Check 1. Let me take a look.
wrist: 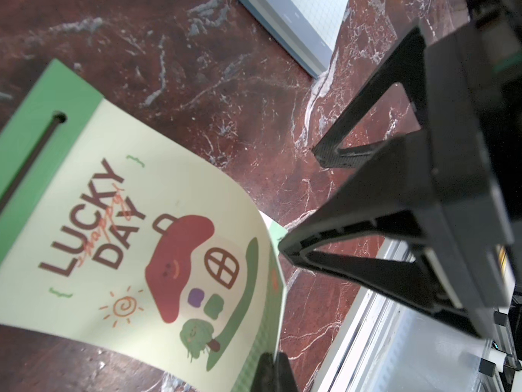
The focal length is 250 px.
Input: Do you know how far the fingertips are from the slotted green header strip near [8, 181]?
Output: ~4.6 inches
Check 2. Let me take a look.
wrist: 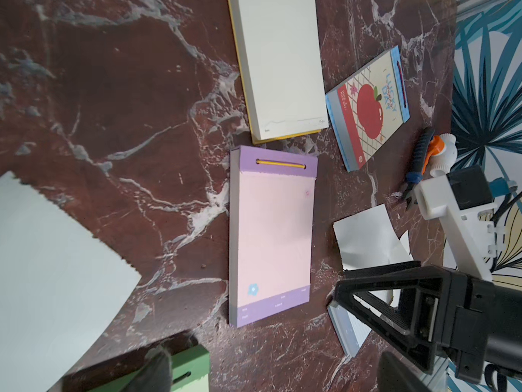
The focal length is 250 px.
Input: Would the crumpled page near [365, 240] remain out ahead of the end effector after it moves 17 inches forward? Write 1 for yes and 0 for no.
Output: 0
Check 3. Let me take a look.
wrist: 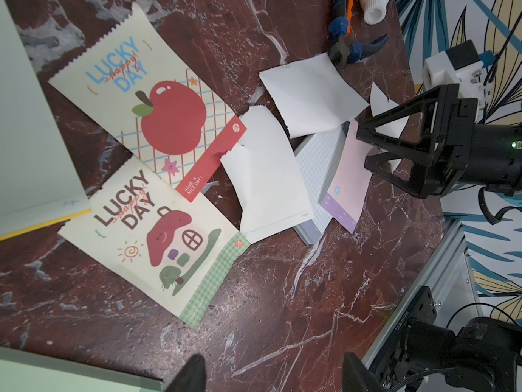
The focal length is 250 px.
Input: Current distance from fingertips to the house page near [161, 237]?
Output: ~6.2 inches
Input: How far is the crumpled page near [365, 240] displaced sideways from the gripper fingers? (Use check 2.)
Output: right 4.9 inches
